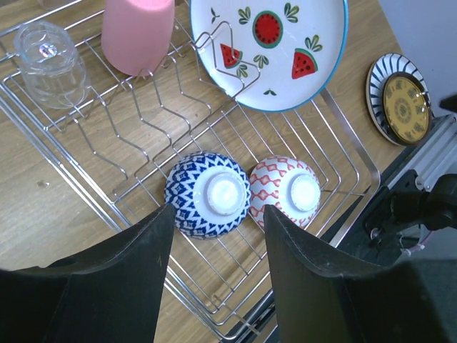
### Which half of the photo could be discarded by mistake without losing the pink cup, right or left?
right

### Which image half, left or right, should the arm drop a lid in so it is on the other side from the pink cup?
right

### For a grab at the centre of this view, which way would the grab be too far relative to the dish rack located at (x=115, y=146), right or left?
right

